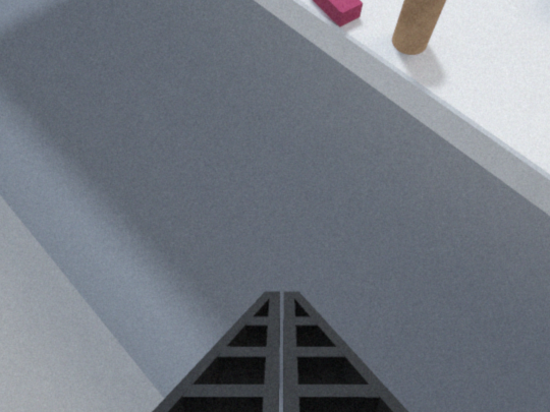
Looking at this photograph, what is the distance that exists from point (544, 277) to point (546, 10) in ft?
2.424

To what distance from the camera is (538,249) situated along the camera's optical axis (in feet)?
2.929

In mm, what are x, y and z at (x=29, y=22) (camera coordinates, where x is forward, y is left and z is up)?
(1179, 692, 517)

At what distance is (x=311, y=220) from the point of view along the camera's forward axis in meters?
0.924

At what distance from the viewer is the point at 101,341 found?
2.327ft

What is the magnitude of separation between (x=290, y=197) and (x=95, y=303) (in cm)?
46.4

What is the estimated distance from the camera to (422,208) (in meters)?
0.936

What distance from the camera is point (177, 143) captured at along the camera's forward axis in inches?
39.72

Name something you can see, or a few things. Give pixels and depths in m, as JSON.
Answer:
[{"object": "cylinder", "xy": [421, 10], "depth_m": 0.251}]

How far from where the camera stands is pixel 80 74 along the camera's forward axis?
3.607ft

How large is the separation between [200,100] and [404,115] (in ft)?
1.727

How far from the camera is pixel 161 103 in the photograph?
106.1 centimetres

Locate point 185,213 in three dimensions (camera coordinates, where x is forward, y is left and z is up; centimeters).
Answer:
(93.2, 19.9, -1.6)

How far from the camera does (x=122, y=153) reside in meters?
0.998
